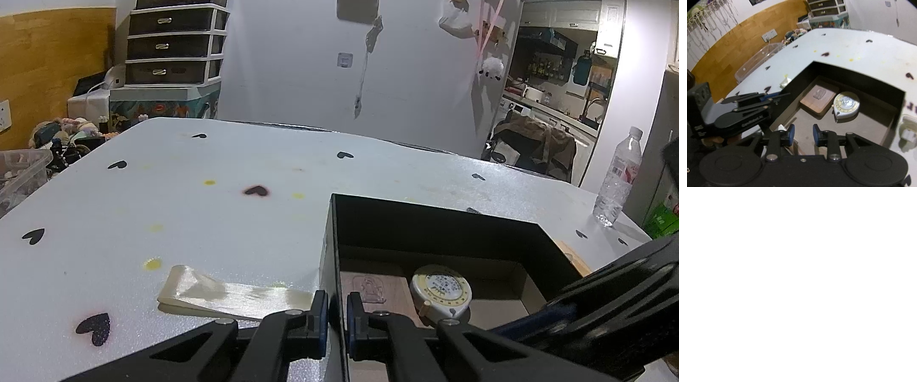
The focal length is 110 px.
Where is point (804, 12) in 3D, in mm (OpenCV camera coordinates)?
(0, -1136, 1048)

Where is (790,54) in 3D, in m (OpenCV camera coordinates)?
(-0.063, -0.213, 0.463)

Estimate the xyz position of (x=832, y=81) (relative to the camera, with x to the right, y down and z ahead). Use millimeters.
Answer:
(63, -40, 231)

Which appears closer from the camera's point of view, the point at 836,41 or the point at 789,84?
the point at 789,84

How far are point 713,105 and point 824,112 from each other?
8.95 inches

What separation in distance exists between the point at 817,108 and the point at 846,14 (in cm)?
115.6

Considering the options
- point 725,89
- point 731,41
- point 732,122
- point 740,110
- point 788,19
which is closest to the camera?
point 732,122

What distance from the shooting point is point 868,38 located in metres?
0.34

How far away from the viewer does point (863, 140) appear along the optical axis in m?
0.07

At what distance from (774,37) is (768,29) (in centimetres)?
12.6

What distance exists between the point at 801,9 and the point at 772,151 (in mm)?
1511

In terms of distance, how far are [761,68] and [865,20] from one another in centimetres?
108.9

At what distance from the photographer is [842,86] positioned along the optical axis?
0.22 meters

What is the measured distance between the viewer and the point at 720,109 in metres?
0.14

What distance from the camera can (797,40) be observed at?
0.57 meters

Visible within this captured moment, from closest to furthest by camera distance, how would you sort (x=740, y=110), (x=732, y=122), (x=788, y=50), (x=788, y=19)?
(x=732, y=122) < (x=740, y=110) < (x=788, y=50) < (x=788, y=19)

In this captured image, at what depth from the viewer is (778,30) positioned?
0.99 meters

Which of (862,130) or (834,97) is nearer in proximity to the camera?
(862,130)

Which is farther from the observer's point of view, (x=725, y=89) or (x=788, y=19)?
(x=788, y=19)

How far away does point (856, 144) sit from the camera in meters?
0.07

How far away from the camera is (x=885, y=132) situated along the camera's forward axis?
0.14 m

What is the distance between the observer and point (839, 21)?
0.79 metres

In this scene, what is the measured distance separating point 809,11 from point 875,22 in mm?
873
